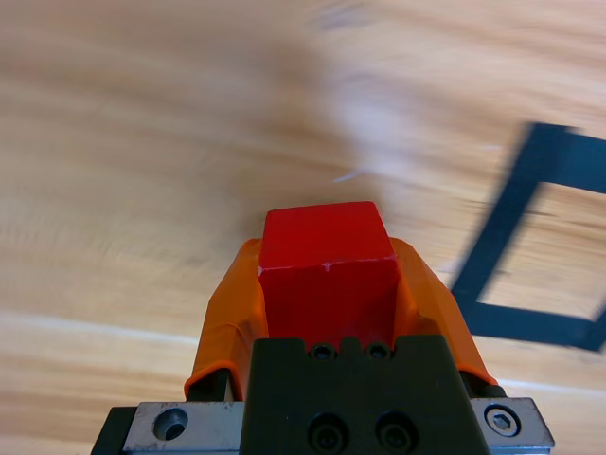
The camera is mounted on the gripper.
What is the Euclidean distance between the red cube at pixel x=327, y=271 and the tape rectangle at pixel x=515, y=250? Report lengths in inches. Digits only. 4.1
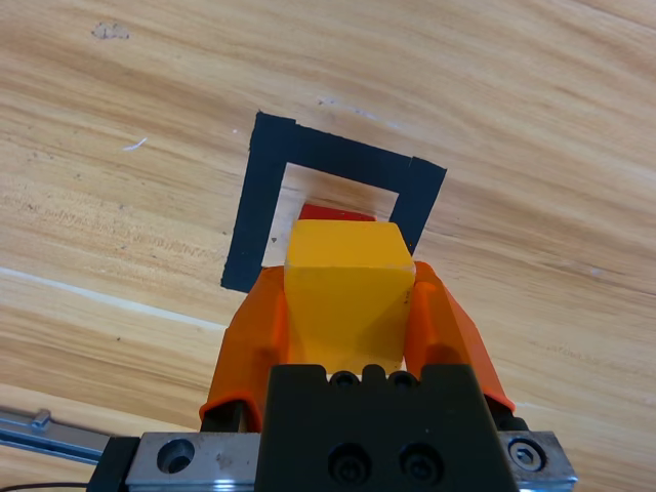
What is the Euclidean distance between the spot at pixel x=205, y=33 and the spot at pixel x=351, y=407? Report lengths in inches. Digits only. 7.4
